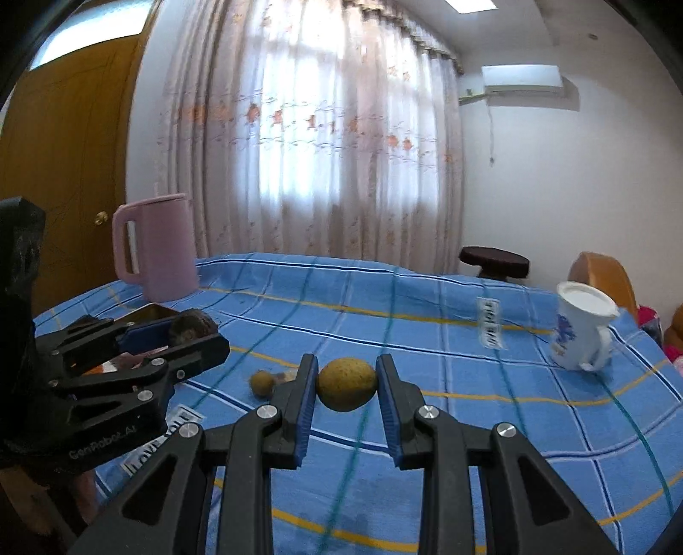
The range from the camera to the yellow-green fruit at pixel (x=345, y=385) is 4.1 in.
From the camera's viewpoint, the closer of the small yellow-brown fruit at pixel (x=261, y=383) and the point at (x=514, y=214) is the small yellow-brown fruit at pixel (x=261, y=383).
Seen from the camera, of the point at (x=234, y=410) and the point at (x=389, y=205) the further one is the point at (x=389, y=205).
The depth of the point at (x=488, y=187) minus the depth of the point at (x=229, y=240) comes out to 37.7 in.
The point at (x=424, y=440) is at a depth of 2.7 in.
The small yellow-brown fruit at pixel (x=261, y=383) and the point at (x=514, y=214) are 97.6 in apart.
